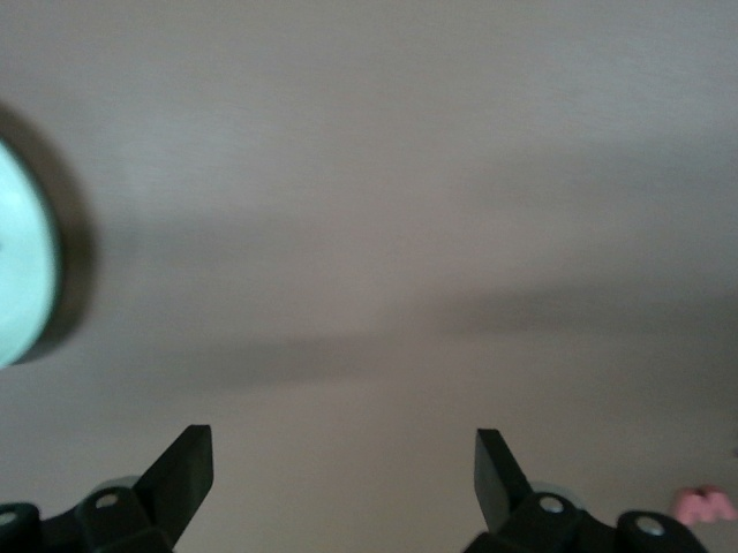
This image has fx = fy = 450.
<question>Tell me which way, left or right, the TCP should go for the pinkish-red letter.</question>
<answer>right</answer>
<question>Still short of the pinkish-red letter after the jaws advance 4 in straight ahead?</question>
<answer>yes</answer>
